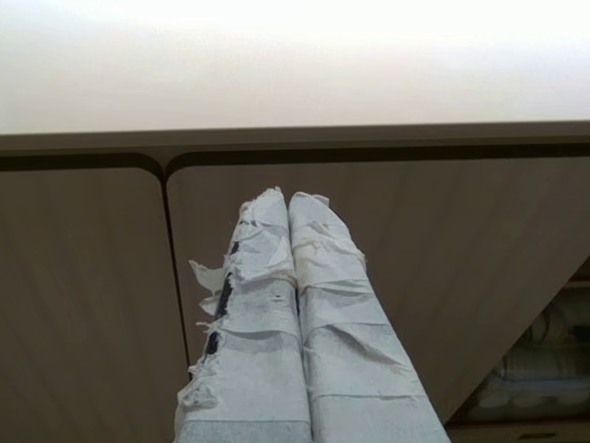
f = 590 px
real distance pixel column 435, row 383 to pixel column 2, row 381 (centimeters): 61.3
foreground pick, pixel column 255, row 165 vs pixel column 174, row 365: pixel column 255, row 165
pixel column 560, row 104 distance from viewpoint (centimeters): 48.7
